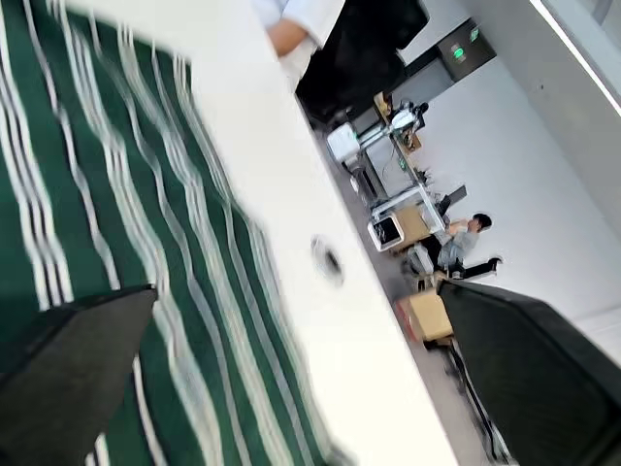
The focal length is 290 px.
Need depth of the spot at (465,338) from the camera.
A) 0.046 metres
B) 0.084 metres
B) 0.084 metres
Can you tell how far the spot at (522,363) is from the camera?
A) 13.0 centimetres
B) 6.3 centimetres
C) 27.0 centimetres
B) 6.3 centimetres
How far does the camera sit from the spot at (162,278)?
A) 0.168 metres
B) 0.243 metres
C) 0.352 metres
A) 0.168 metres
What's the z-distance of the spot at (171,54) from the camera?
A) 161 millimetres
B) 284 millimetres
B) 284 millimetres
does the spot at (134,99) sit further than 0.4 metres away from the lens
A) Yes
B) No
B) No
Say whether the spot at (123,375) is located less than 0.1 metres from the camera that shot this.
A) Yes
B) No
A) Yes
